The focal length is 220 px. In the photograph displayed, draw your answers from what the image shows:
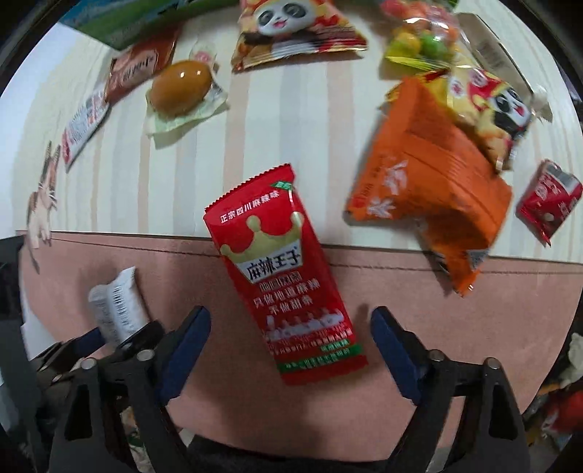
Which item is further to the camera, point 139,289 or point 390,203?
point 139,289

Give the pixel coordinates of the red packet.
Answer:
(282,277)

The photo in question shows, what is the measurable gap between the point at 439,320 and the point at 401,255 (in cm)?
5.7

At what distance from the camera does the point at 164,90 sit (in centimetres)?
10.0

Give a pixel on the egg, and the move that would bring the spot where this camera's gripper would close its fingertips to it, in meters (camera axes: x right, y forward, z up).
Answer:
(180, 87), offset (-0.070, -0.027, 0.135)

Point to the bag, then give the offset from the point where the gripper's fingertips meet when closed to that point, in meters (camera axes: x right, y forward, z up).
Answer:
[430, 182], offset (0.063, -0.043, 0.066)

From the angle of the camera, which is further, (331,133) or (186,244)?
(186,244)

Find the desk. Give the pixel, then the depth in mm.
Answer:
(292, 127), 116 mm

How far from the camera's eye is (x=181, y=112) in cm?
12.0

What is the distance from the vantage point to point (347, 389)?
5.48 inches

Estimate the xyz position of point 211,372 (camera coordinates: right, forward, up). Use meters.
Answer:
(-0.065, 0.156, -0.105)

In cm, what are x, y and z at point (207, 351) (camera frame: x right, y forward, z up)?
(-6.5, 15.2, -8.2)

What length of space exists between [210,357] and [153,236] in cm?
10.2

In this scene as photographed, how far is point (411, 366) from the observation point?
0.205 feet

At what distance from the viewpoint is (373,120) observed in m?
0.11

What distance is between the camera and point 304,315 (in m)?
0.13

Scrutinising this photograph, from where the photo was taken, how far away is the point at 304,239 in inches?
4.64

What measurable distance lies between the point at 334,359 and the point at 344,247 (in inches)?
2.88

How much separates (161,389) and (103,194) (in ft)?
0.60

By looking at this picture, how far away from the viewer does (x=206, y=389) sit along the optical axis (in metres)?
0.16
